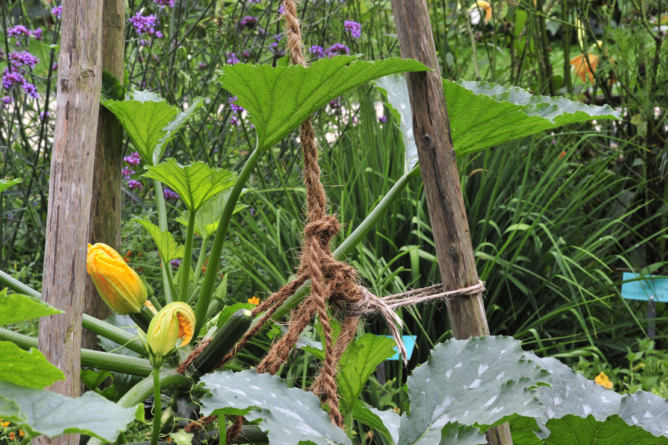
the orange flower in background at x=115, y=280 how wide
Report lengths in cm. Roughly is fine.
5 centimeters
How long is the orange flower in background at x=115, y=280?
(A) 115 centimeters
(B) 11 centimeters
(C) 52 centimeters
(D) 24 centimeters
B
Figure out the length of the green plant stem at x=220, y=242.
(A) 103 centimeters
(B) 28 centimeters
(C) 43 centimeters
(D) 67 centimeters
B
